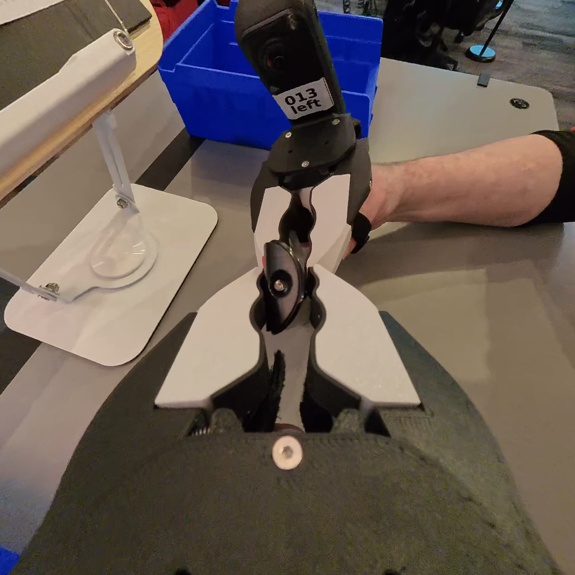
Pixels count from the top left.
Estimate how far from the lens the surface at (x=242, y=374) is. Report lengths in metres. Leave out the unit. 0.069
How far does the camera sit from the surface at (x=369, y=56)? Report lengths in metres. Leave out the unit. 0.401
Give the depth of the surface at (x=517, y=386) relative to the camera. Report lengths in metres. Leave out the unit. 0.247
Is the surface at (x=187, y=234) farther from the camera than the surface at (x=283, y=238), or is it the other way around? surface at (x=187, y=234)
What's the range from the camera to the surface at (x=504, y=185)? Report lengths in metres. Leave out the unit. 0.268
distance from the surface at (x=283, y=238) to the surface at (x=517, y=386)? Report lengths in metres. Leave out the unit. 0.285
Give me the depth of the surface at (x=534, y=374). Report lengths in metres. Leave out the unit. 0.252
